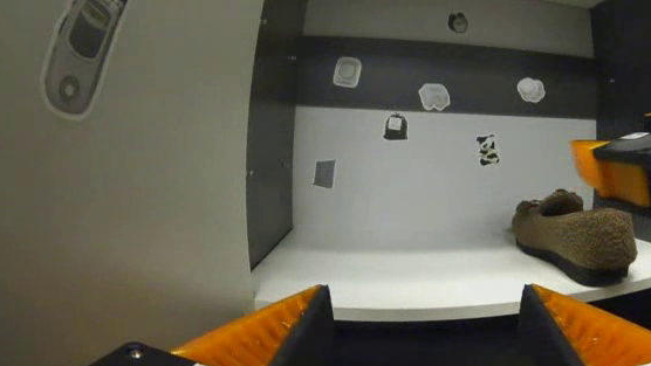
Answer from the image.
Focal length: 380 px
The brown fuzzy shoe at (577, 236) from the spot at pixel (570, 332), distance? [millimeters]
Don't guess: give "not visible" if it isn't shown.
251 mm or so.
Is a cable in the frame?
No
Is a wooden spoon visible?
No
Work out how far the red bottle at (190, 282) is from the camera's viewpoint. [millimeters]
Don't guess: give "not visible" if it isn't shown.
not visible
